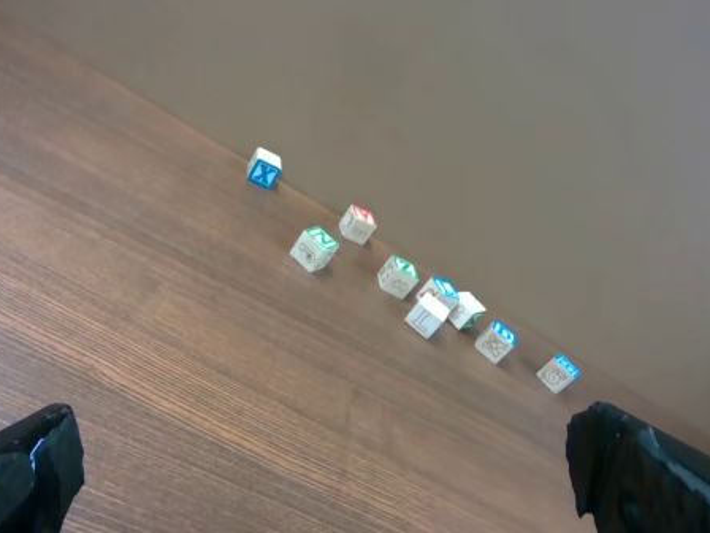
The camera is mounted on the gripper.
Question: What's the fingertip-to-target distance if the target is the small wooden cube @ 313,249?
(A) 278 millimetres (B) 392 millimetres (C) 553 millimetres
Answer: B

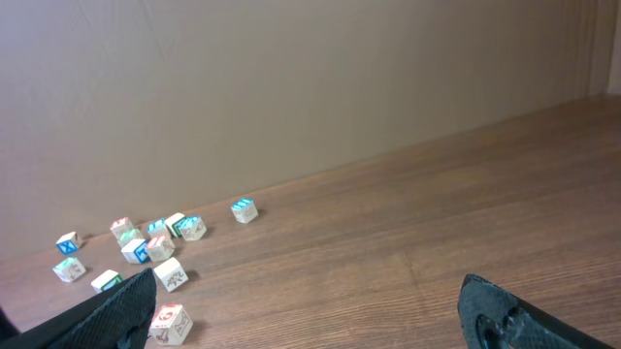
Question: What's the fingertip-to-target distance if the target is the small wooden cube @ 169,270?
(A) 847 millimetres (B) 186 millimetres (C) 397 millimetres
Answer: C

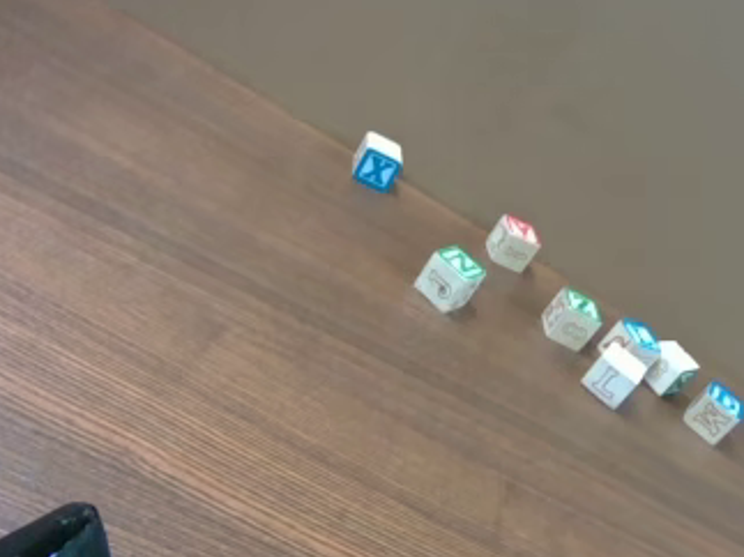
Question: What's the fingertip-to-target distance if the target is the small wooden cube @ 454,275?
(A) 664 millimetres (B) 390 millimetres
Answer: B

